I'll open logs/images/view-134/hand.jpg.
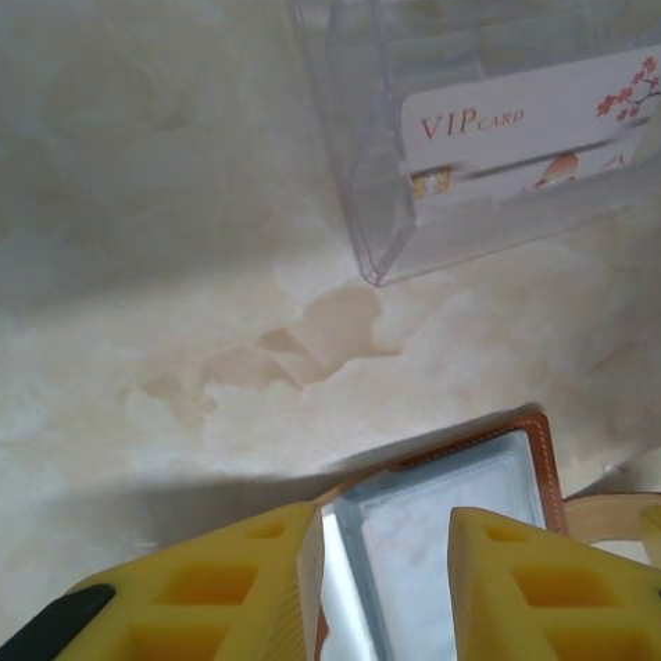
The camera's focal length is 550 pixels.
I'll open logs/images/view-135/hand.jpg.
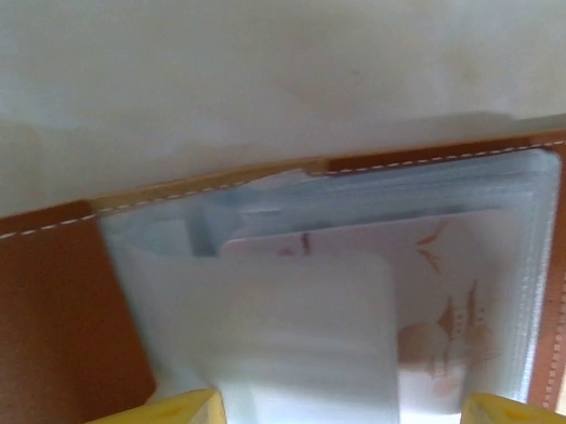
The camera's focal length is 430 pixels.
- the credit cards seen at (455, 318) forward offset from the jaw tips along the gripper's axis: 10 millimetres
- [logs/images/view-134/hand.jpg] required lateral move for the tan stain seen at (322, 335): left
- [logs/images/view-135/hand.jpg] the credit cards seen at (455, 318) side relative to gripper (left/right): right
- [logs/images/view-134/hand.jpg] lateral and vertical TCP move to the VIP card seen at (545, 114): right: 42 millimetres, up: 60 millimetres
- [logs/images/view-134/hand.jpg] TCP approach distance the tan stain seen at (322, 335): 87 millimetres
